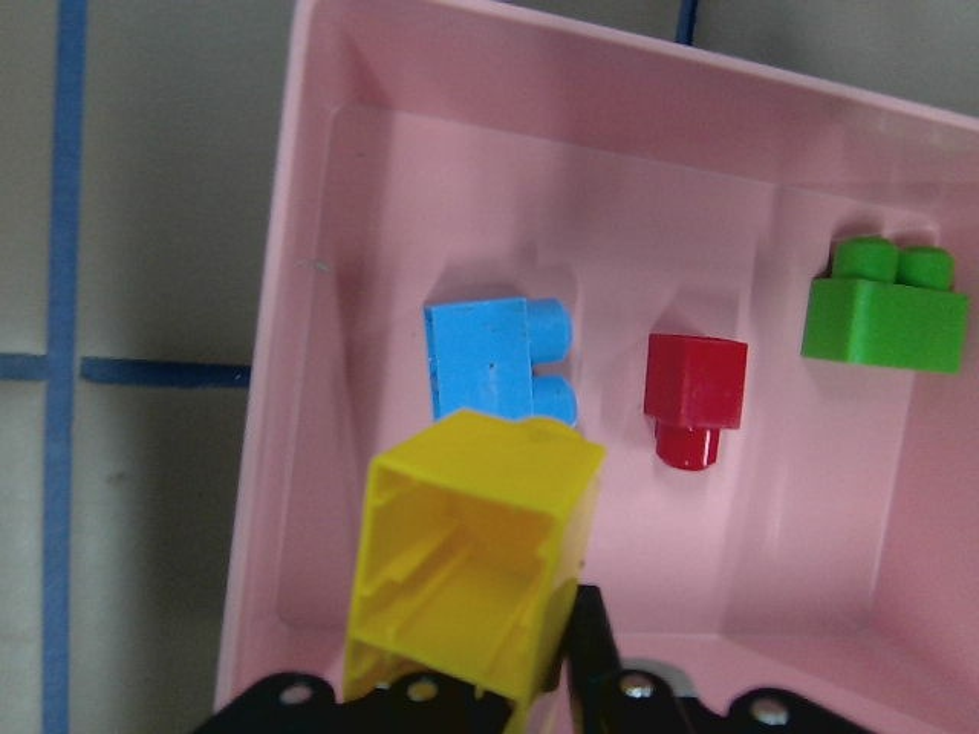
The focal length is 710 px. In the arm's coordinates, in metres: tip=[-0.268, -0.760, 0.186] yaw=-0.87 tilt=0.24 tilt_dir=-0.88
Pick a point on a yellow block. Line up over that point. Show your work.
Yellow block: at (491, 551)
Where the gripper would land: (435, 453)
Offset right in the image ≈ -0.016 m, after correcting for the viewing angle (in raw pixels, the point is right of the landing spot)
Offset up in the image ≈ 0.025 m, after correcting for the viewing angle (in raw pixels, the point is below the landing spot)
Image right, in the arm's axes = (cos(yaw), sin(yaw)) = (cos(-0.87), sin(-0.87)) = (0.645, -0.764)
Image up, in the arm's axes = (-sin(yaw), cos(yaw)) = (0.764, 0.645)
Move = offset right * image right + offset up * image up = -0.016 * (0.645, -0.764) + 0.025 * (0.764, 0.645) = (0.009, 0.028) m
New position = tip + move = (-0.268, -0.760) + (0.009, 0.028) = (-0.259, -0.732) m
Distance to move = sqrt(0.009^2 + 0.028^2) = 0.029 m
Lined up already (within 0.02 m)? 0.029 >= 0.02, so no
